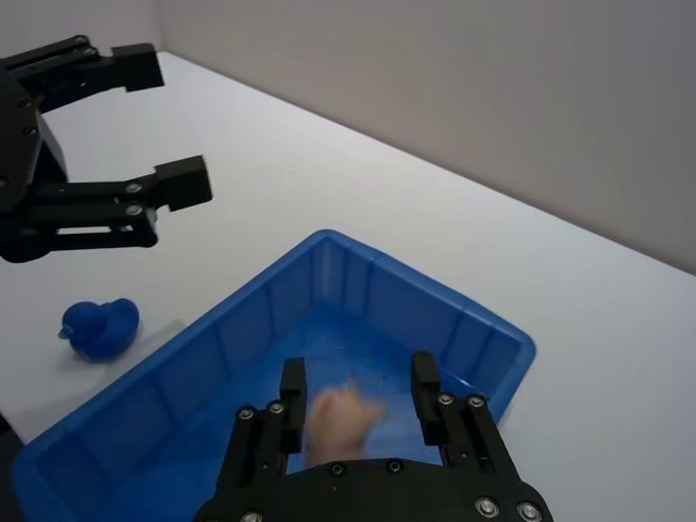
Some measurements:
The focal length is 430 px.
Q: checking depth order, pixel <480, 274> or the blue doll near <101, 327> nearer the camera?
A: The blue doll near <101, 327>.
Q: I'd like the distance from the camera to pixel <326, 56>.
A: Approximately 590mm.
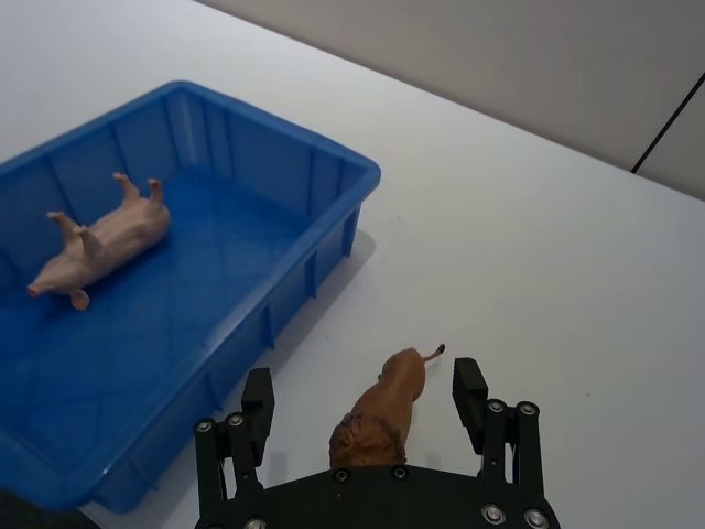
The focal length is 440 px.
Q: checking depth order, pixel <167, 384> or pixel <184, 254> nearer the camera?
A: Pixel <167, 384>.
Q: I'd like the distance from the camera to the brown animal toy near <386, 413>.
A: Approximately 193mm.
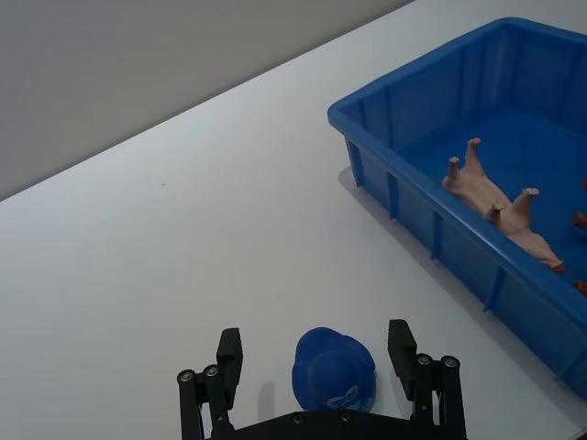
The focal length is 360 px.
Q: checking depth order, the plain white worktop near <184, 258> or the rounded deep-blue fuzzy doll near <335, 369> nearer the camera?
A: The rounded deep-blue fuzzy doll.
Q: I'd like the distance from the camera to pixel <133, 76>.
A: Approximately 453mm.
